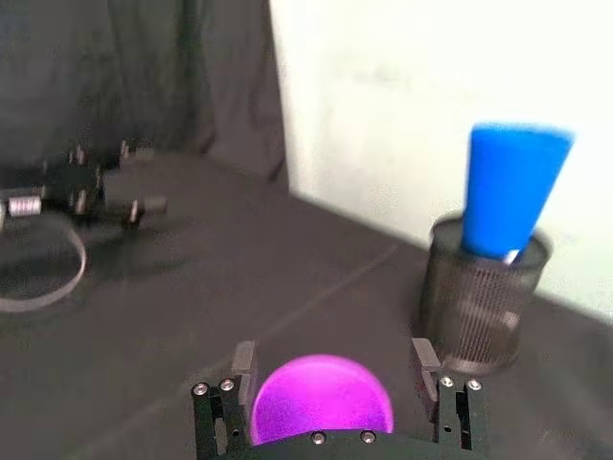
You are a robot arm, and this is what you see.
Identify whichever of pixel (368, 252) and pixel (103, 40) lies farther from the camera.
Pixel (103, 40).

Check if pixel (585, 136) is closer to camera than pixel (307, 310). Reply YES or NO.
NO.

Given pixel (29, 21) and pixel (121, 279), return the one farther from the camera.
Pixel (29, 21).

Can you tell how far pixel (242, 65) is from the camera? Roughly is fine. Write numbers in words.
Seventy-five centimetres.

